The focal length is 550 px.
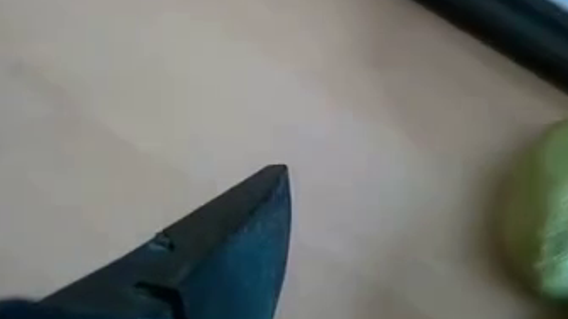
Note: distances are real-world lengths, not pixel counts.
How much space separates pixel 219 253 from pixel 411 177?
13.4 centimetres

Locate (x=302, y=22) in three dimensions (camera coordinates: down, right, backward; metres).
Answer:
(-0.052, 0.007, -0.206)

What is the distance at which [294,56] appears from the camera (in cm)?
20.3

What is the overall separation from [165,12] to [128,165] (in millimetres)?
56

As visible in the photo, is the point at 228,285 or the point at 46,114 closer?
the point at 228,285

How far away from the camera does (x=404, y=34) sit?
0.679 ft

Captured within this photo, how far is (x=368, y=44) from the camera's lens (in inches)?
8.08

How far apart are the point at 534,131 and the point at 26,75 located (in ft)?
0.601

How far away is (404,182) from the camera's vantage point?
19.6 cm

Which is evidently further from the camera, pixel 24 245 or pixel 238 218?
pixel 24 245

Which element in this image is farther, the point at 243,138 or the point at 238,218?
the point at 243,138

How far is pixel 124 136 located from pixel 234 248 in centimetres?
12.6

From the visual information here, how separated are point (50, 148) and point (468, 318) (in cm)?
15.1

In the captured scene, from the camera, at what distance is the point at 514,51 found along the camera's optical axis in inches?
7.98

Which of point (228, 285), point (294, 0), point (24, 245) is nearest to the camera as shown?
point (228, 285)

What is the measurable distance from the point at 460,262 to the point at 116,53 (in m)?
0.141

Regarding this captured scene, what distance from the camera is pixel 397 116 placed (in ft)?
0.657

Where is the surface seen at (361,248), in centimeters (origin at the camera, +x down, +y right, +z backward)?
(3.0, 2.7, -19.1)

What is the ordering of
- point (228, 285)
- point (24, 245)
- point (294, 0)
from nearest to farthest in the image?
1. point (228, 285)
2. point (24, 245)
3. point (294, 0)

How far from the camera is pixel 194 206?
19.1cm

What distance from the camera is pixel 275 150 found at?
7.72 inches

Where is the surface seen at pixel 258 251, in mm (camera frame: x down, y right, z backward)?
(14, -3, -88)

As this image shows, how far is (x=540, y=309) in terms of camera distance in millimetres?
189
